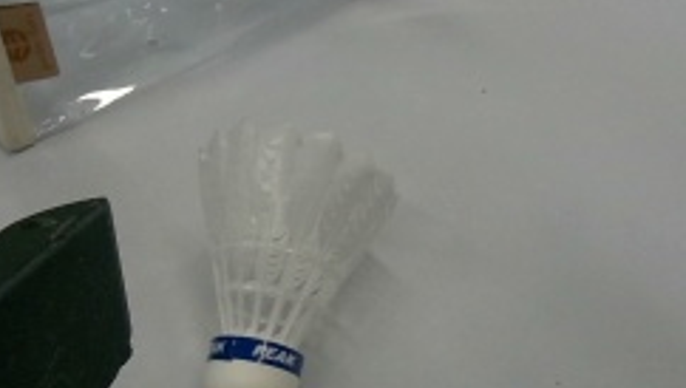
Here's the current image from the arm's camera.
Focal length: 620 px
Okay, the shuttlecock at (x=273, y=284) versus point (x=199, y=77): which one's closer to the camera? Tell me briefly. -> The shuttlecock at (x=273, y=284), I think.
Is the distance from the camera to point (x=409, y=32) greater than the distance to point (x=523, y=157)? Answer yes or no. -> yes
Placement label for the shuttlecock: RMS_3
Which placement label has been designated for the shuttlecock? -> The designated placement label is RMS_3.
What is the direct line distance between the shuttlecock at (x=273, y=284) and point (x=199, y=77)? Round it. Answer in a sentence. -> That's roughly 17 centimetres.
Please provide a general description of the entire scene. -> A white shuttlecock with a blue band around its base rests on a plain, pale surface. A dark green object is partly visible at the lower left, and clear plastic with a brown patch near it appears at the upper left. The right side of the surface is largely empty.
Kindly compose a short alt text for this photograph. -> A shuttlecock lies on a pale surface beside a dark green object and clear plastic.
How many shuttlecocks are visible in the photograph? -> One shuttlecock
